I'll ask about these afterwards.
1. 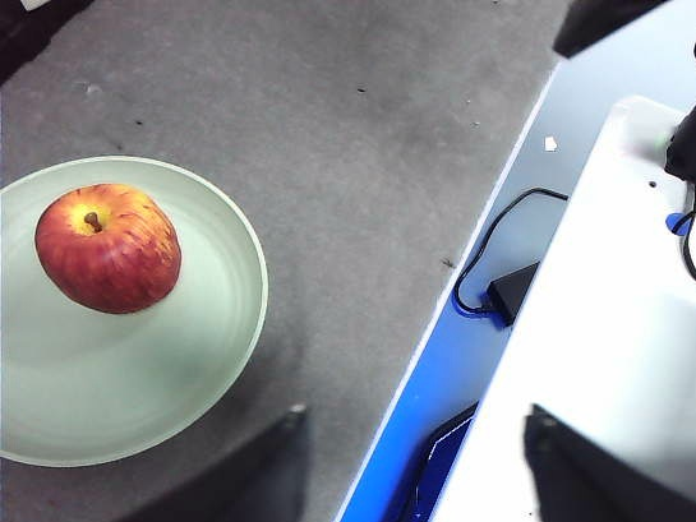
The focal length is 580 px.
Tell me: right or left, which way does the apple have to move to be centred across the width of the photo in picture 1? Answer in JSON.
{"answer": "right"}
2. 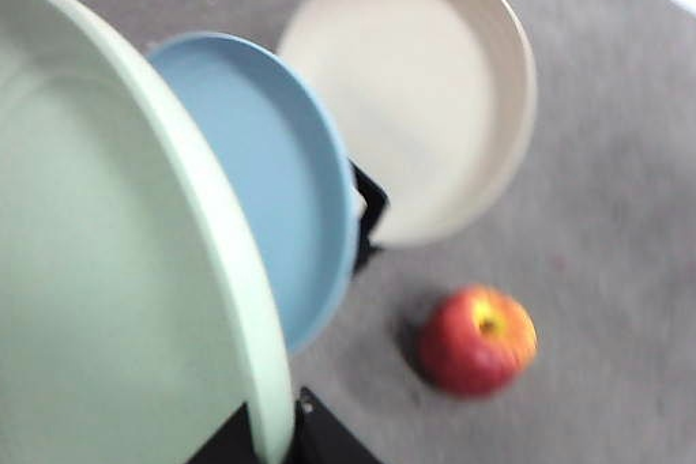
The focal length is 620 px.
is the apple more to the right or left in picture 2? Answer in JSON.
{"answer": "right"}
